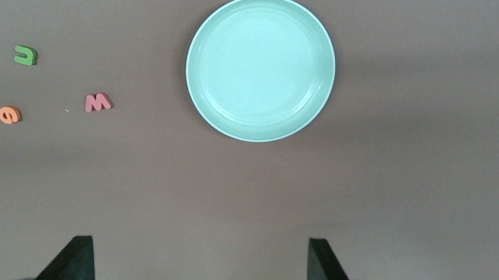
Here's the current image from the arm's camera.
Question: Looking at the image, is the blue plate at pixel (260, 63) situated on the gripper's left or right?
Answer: Right

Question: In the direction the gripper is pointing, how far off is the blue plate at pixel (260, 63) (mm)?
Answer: 348 mm

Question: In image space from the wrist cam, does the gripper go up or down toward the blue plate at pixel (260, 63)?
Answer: Up

